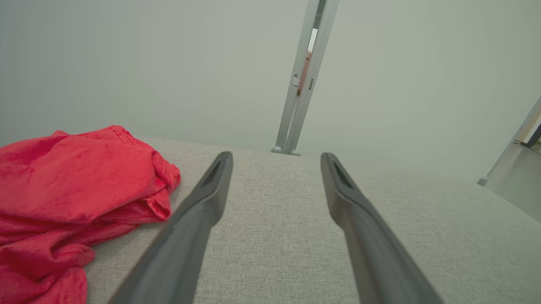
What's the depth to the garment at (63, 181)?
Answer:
I'd estimate 19.6 centimeters.
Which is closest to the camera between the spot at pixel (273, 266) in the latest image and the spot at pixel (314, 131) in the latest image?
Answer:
Closer: the spot at pixel (273, 266) in the latest image
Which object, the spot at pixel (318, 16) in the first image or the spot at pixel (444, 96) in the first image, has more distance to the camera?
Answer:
The farther one is the spot at pixel (444, 96) in the first image.
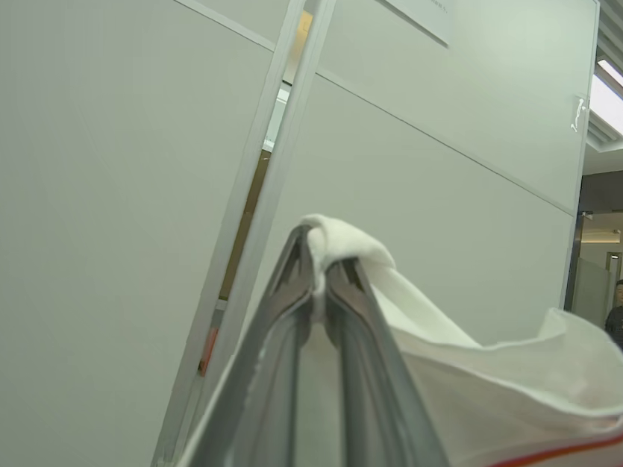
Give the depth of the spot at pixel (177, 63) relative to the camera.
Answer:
62.5 centimeters.
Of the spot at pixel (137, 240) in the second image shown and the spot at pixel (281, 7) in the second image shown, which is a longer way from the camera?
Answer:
It's the spot at pixel (281, 7) in the second image shown.
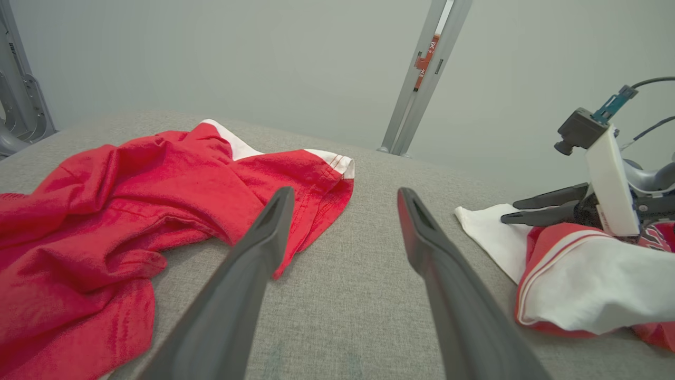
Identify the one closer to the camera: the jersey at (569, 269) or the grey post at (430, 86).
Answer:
Going with the jersey.
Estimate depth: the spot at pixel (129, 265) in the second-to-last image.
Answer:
Depth: 58.4 centimeters.
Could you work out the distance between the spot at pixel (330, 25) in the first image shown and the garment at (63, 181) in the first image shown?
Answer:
It comes to 69.8 centimeters.
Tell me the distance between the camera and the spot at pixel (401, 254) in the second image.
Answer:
Estimated at 84.0 centimeters.
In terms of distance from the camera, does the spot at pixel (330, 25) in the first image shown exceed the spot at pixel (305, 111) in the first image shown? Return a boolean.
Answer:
False
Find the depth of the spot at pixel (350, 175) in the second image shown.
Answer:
It's 78.3 centimeters away.
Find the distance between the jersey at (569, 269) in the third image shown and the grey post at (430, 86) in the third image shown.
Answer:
Looks like 56.3 centimeters.
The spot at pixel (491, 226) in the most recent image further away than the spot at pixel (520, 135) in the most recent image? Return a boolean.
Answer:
False
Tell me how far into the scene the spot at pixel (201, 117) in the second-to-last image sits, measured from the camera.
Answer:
Close to 64.3 centimeters.
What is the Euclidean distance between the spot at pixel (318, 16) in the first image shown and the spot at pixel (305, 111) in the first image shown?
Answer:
Approximately 28.8 centimeters.
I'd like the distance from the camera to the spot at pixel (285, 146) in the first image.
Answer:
Close to 81.9 centimeters.
